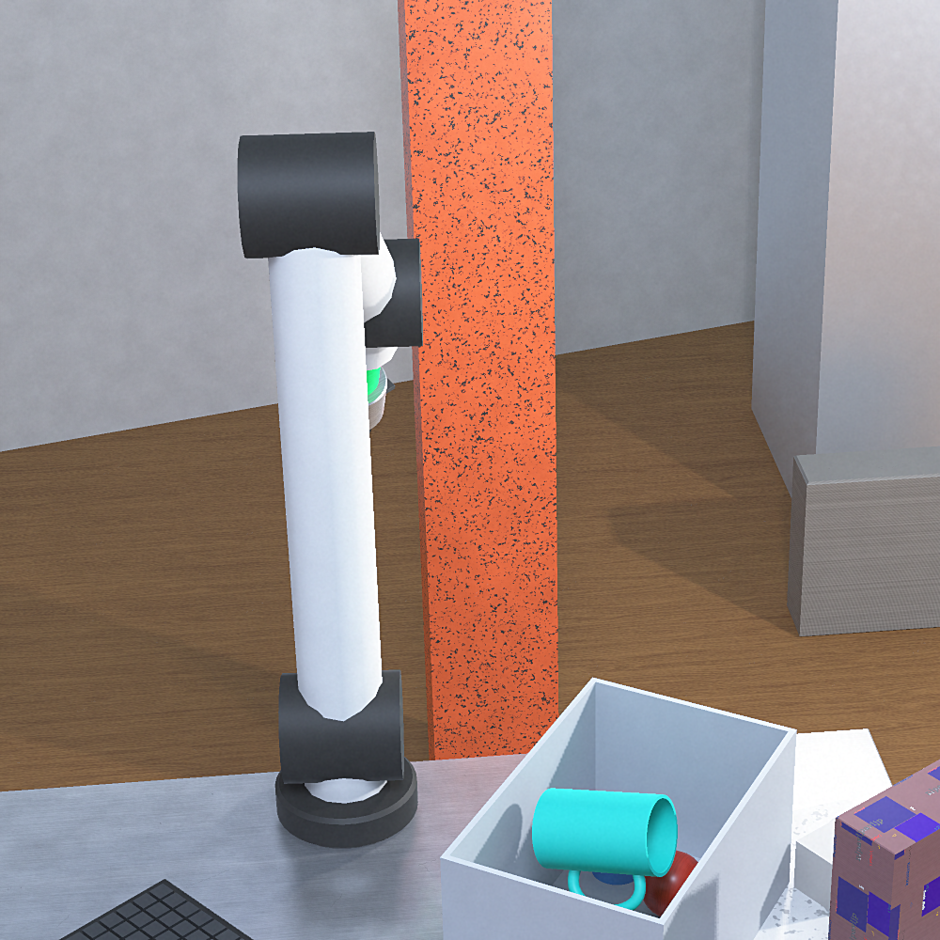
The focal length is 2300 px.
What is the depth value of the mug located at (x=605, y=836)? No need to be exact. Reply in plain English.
The range from the camera to the mug located at (x=605, y=836) is 1.9 m.
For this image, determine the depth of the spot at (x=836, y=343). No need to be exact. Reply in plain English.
From the look of it, the spot at (x=836, y=343) is 4.0 m from the camera.
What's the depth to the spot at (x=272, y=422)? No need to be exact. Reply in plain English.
Measured from the camera, the spot at (x=272, y=422) is 4.7 m away.
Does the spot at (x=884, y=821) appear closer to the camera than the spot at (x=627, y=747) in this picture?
yes
